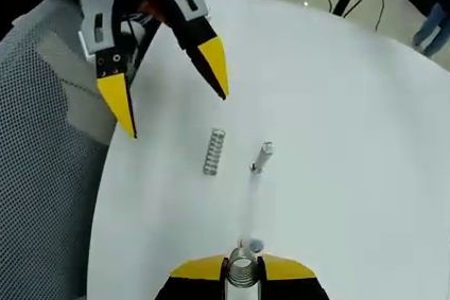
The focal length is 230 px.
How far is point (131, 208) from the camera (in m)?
0.228
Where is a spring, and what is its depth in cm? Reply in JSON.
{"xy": [210, 165], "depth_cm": 25.1}
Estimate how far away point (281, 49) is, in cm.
33.5
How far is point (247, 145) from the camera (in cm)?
26.7
